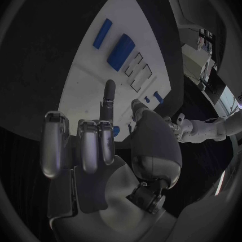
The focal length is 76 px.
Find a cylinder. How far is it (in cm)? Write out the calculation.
Pixel: (121, 51)
Edge pixels: (111, 66), (130, 38)
Size in pixels = sqrt((130 - 111)**2 + (66 - 38)**2) = 34 px
Actual size ~ 6.0 cm
Distance from the camera = focal length * actual size / size in pixels = 76 * 6.0 / 34 = 13.4 cm
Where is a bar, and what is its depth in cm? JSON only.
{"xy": [103, 32], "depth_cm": 10.8}
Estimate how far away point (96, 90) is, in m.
0.184
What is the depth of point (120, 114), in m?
0.295
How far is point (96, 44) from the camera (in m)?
0.119
